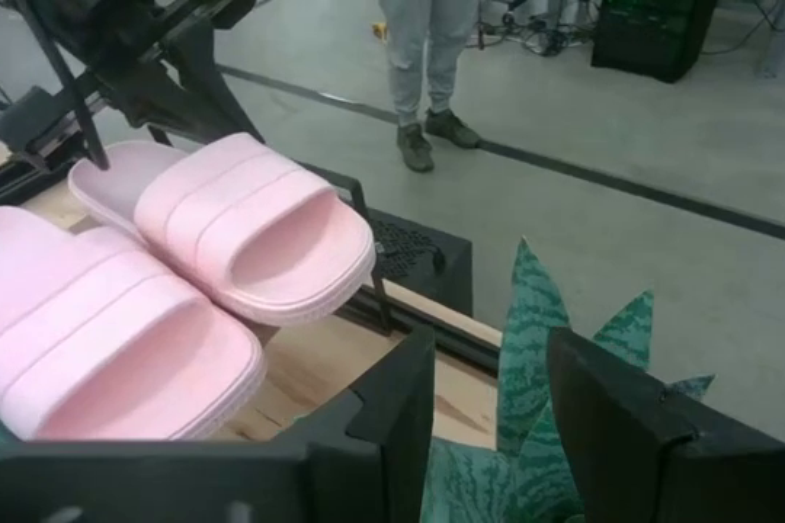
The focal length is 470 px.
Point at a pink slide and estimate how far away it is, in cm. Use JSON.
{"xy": [249, 224], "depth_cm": 25.8}
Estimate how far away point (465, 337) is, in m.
0.43
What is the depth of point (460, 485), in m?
0.18
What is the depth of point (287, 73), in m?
2.62
